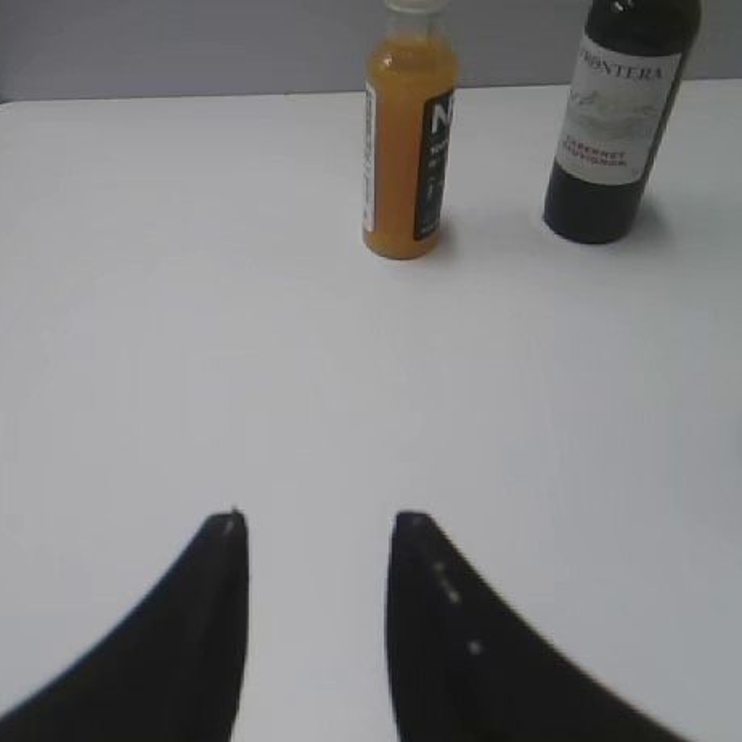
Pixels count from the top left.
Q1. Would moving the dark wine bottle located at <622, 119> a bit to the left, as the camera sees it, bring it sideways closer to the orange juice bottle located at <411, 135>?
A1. yes

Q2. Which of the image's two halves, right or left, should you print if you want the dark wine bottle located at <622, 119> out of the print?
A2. left

